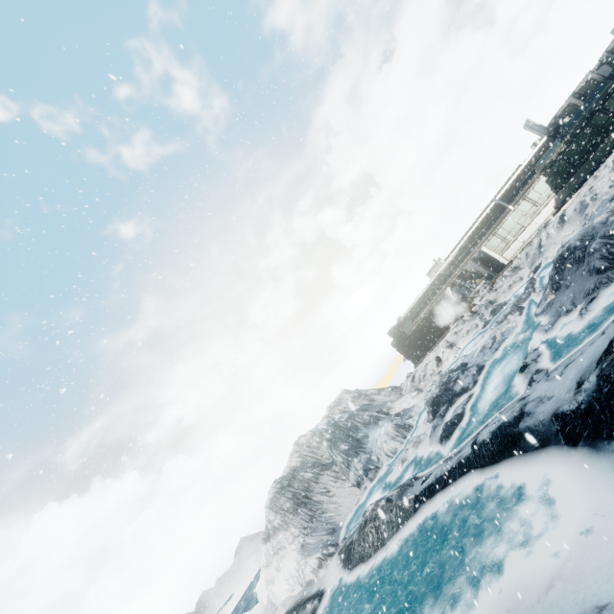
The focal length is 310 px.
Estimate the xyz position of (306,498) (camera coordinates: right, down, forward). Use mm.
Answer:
(-37, 14787, 23719)

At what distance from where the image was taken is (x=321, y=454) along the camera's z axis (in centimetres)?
2880

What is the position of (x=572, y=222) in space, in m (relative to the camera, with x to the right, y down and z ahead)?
(18.81, -6.02, 21.77)

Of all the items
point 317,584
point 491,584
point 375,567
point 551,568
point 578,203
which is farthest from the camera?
point 578,203

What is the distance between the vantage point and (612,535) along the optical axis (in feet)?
18.3

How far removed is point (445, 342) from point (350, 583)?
68.6 feet

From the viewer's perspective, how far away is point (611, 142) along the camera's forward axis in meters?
23.2

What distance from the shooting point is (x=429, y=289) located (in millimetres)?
34812

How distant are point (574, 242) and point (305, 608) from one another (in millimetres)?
21684

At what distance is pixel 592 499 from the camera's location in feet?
21.2

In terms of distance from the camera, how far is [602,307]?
37.4 feet

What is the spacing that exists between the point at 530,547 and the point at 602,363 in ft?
16.1

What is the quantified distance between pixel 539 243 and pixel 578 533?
23.6 metres

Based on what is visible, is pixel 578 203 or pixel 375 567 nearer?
pixel 375 567

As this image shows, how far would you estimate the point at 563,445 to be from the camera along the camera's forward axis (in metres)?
7.98

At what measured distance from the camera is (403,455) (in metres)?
18.7

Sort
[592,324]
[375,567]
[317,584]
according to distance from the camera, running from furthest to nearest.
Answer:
[317,584], [375,567], [592,324]

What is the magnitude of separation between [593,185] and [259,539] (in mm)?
57207

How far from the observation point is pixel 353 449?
2495 cm

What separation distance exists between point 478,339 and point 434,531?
17404 millimetres

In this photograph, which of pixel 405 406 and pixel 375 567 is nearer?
pixel 375 567

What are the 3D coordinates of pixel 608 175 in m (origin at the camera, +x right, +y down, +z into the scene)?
(19.96, -8.73, 20.31)

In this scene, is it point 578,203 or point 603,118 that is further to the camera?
point 603,118
